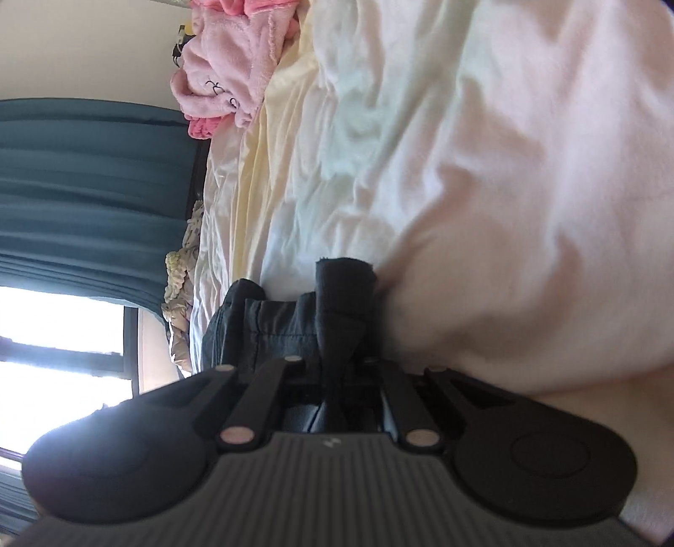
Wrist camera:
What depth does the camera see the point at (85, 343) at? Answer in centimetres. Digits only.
142.4

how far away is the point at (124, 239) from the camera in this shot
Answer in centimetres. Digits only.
141.2

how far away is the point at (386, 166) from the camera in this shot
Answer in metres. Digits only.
0.147

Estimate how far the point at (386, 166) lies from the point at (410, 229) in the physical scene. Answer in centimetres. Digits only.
4.1

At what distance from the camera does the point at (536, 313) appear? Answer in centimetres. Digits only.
7.4

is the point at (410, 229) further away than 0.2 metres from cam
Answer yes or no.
no

